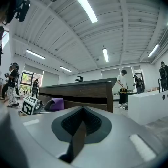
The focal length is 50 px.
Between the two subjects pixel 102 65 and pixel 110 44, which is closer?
pixel 110 44

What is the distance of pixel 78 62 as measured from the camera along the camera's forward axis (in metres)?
3.65

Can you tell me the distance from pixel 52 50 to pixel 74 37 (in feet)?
5.18

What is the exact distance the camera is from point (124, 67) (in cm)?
327.5

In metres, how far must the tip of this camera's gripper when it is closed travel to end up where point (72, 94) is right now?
0.13

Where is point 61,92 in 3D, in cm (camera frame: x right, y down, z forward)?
(-13.7, 5.2, 27.6)

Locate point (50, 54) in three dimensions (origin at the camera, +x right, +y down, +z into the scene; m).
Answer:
(-2.024, -1.785, 2.414)

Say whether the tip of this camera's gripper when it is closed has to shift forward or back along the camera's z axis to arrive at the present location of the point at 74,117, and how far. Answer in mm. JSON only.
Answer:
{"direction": "back", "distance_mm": 25}

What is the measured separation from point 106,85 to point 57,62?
4265mm

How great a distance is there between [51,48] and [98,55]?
281.5cm

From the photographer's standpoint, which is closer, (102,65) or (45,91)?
(45,91)

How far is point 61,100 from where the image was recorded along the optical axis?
0.21m

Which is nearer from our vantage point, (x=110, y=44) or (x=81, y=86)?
(x=81, y=86)

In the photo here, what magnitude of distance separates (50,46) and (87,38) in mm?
1947

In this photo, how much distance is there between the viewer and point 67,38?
163.7 cm

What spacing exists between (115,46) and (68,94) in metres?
3.17

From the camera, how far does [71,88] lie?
0.24 metres

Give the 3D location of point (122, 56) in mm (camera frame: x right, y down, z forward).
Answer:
(2431, -1686, 2433)

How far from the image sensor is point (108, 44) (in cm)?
192.1

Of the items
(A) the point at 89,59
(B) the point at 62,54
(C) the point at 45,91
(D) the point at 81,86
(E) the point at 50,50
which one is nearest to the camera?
(D) the point at 81,86

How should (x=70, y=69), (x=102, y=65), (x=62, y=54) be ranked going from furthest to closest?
1. (x=70, y=69)
2. (x=102, y=65)
3. (x=62, y=54)

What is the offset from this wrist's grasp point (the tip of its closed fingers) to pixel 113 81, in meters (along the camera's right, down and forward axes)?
(0.109, -0.057, 0.046)

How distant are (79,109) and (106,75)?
442.7 centimetres

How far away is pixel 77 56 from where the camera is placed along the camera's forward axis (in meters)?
2.97

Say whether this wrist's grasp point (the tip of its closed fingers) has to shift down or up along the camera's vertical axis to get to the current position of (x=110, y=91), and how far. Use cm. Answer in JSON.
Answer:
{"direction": "up", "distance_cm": 2.3}

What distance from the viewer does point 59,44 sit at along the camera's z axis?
189.4cm

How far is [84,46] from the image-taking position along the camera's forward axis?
6.578 ft
